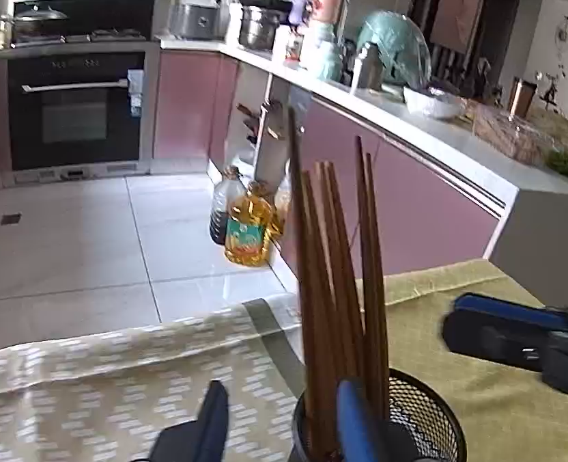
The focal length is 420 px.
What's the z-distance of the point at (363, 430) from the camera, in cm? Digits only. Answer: 9
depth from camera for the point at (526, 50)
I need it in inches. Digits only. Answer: 149
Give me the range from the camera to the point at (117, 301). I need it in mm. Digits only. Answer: 1402
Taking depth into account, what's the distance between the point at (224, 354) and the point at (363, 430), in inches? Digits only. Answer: 10
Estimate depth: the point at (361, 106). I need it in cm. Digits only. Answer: 107
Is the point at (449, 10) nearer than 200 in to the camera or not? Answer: yes
